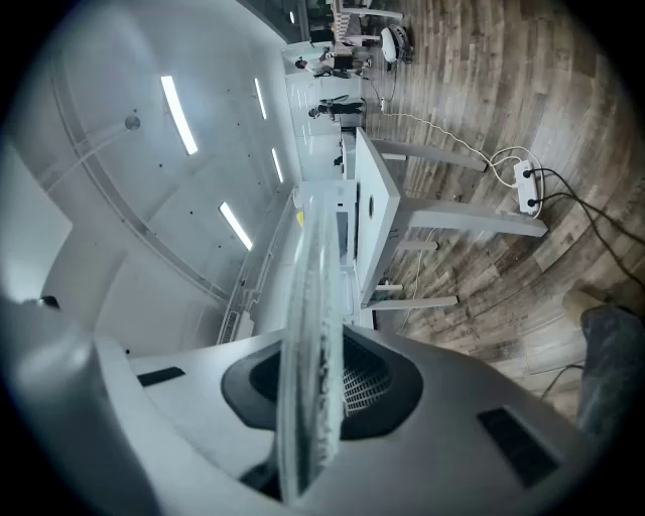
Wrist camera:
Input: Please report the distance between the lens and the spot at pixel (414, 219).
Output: Close to 296 mm.
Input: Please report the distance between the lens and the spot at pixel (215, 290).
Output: Close to 2716 mm.
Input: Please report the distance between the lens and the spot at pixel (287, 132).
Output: Close to 3867 mm.
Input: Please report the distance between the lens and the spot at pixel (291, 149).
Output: Close to 4345 mm.
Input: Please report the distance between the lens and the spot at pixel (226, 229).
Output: Close to 3126 mm.
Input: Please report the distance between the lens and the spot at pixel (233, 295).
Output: Close to 2834 mm.
